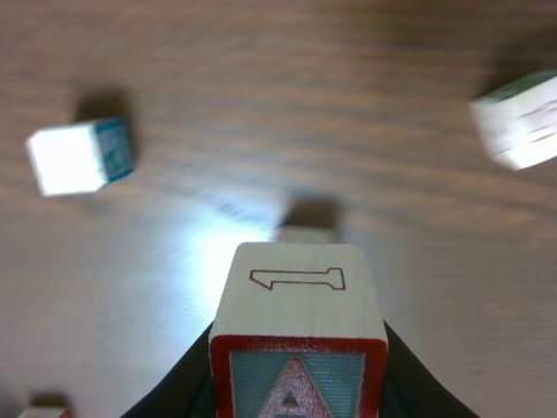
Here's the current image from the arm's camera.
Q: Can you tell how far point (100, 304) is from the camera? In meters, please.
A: 0.239m.
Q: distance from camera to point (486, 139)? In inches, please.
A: 7.0in.
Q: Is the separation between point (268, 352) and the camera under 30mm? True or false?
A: False.
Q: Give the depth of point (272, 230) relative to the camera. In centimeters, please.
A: 20.8cm.
